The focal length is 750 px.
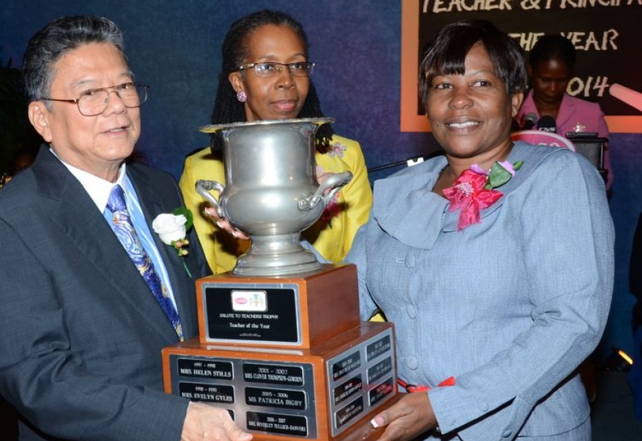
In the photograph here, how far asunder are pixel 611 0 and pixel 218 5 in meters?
3.09

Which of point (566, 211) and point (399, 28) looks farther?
point (399, 28)

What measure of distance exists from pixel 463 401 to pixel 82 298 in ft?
2.84

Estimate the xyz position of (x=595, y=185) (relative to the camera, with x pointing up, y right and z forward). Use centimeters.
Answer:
(8, 61, 170)

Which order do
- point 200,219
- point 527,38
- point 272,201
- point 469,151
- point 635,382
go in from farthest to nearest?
point 527,38
point 635,382
point 200,219
point 469,151
point 272,201

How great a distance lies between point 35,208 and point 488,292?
1.03 m

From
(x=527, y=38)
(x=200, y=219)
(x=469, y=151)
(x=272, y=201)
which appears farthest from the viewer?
(x=527, y=38)

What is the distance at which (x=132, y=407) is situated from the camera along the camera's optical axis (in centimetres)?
155

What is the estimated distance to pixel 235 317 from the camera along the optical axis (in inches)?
61.6

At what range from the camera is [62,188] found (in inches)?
67.1

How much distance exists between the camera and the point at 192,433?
1.54 m

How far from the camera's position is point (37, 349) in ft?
5.08

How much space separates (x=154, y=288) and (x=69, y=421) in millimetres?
366

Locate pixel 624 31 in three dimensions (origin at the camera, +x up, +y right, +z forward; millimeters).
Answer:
(1383, 2214, 5528)

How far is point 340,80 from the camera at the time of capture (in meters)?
6.15

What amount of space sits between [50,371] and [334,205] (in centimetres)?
114

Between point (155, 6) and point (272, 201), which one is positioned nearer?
point (272, 201)

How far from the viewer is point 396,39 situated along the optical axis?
19.5 feet

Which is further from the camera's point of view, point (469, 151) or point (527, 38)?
point (527, 38)

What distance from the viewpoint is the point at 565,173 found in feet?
5.50

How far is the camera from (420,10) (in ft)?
19.2

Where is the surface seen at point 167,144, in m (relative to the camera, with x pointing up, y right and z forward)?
(0.67, -1.35, 6.50)

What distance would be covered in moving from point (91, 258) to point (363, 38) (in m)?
4.71
